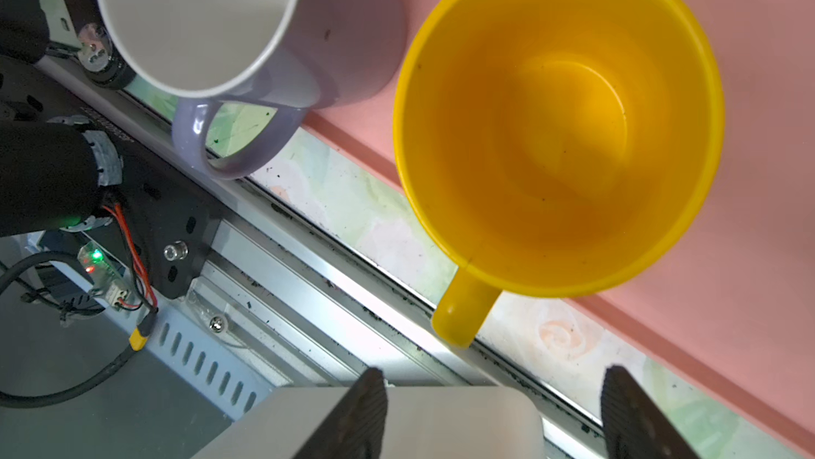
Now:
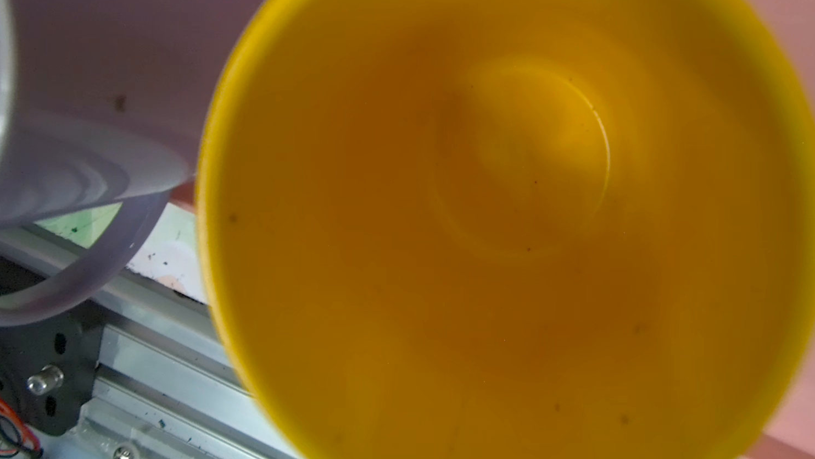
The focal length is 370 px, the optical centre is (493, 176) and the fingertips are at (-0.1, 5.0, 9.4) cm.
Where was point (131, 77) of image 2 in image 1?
[336, 18]
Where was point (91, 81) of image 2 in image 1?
[322, 14]
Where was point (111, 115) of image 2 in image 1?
[320, 41]
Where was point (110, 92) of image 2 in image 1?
[326, 25]
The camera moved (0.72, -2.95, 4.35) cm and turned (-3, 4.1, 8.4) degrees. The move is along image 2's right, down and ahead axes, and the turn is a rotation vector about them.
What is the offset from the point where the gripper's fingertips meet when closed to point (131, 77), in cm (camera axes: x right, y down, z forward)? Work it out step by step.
Same point in image 1: (336, 18)
Lens distortion: small
Corrected for the turn = (336, 18) rotated by (3, -4.1, -8.4) degrees = (275, 17)
Disparity in x = 275 - 131 = 144 px
Pixels from centre = 275 - 493 = -218 px
Depth = (focal length × move right - pixels from centre × move ahead) / disparity = (370 × 0.72 - (-218) × 4.35) / 144 = (266.4 - (-948.3)) / 144 = 1214.7 / 144 = 8.4 cm
Right of the camera = (x - centre x) × depth / focal length = (131 - 493) × 8.4 / 370 = -8.2 cm
Down from the camera = (y - centre y) × depth / focal length = (77 - 176) × 8.4 / 370 = -2.2 cm
Offset = (right, down, depth) - fingertips = (-8.2, -2.2, 8.4) - (-0.1, 5.0, 9.4) = (-8.1, -7.2, -1.0) cm
Would closing now pinch that exact spot? no
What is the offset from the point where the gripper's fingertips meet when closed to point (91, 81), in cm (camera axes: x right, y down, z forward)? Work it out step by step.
Same point in image 1: (322, 14)
Lens distortion: small
Corrected for the turn = (322, 14) rotated by (3, -4.1, -8.4) degrees = (259, 14)
Disparity in x = 259 - 91 = 168 px
Pixels from centre = 259 - 493 = -234 px
Depth = (focal length × move right - pixels from centre × move ahead) / disparity = (370 × 0.72 - (-234) × 4.35) / 168 = (266.4 - (-1017.9)) / 168 = 1284.3 / 168 = 7.6 cm
Right of the camera = (x - centre x) × depth / focal length = (91 - 493) × 7.6 / 370 = -8.3 cm
Down from the camera = (y - centre y) × depth / focal length = (81 - 176) × 7.6 / 370 = -2.0 cm
Offset = (right, down, depth) - fingertips = (-8.3, -2.0, 7.6) - (-0.1, 5.0, 9.4) = (-8.2, -7.0, -1.8) cm
Would closing now pinch that exact spot? no
